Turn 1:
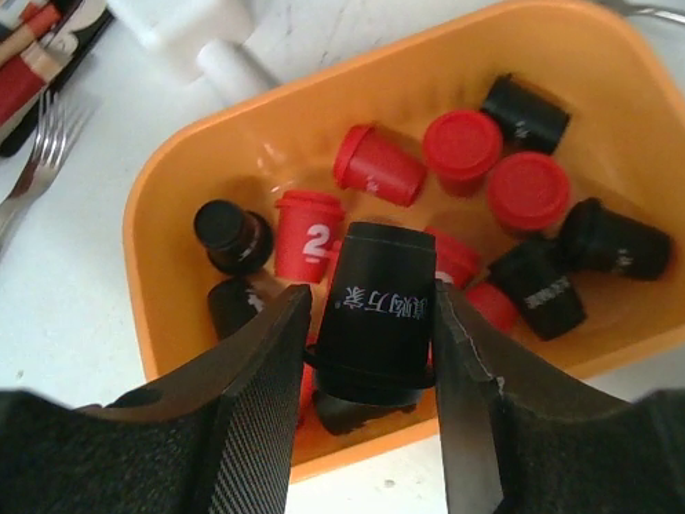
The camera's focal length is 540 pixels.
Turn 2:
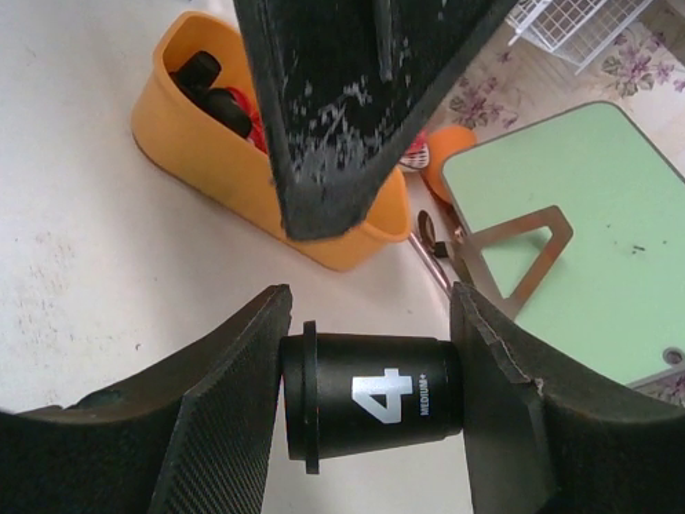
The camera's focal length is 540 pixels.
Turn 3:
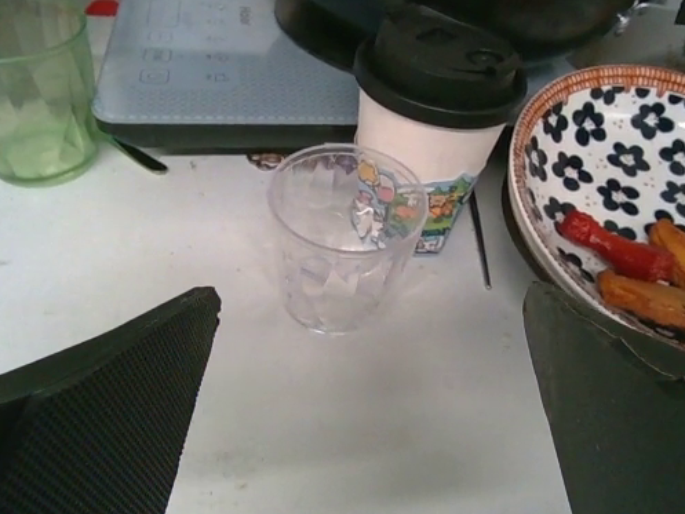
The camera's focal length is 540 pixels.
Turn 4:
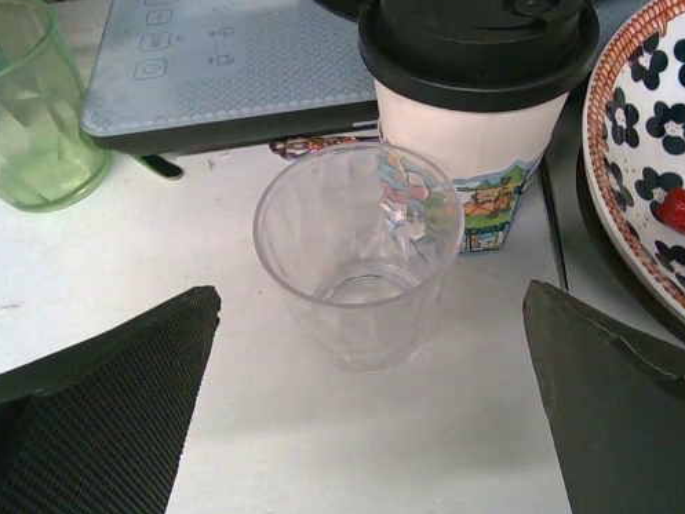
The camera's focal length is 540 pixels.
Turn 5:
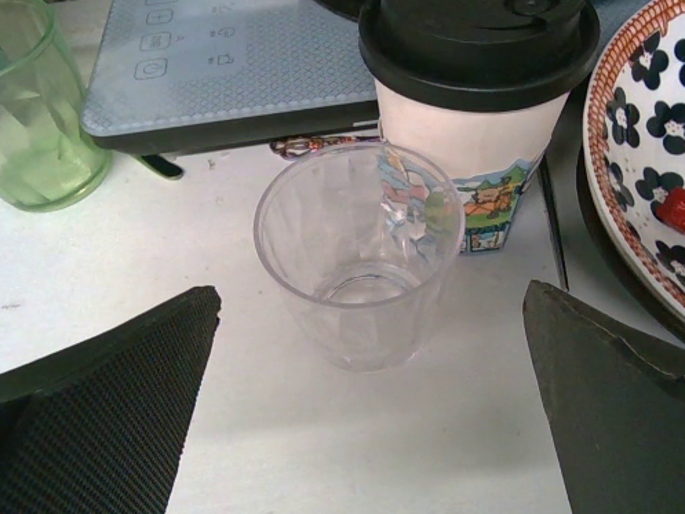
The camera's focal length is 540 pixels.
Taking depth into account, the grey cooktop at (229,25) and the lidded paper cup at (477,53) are 19.4 centimetres apart.
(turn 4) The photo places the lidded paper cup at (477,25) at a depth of 17.0 centimetres.
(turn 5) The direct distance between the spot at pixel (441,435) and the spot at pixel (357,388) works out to 3.9 centimetres.
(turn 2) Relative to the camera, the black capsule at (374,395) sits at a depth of 12.7 centimetres.
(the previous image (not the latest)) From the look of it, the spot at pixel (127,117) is 27.3 centimetres from the camera.
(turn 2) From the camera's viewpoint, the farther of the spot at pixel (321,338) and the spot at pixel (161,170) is the spot at pixel (161,170).
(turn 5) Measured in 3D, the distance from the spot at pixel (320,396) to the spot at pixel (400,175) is 9.8 centimetres.
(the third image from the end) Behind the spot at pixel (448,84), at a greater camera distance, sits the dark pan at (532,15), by 5.9 centimetres.
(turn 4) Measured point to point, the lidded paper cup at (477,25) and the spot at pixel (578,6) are 3.5 centimetres apart.
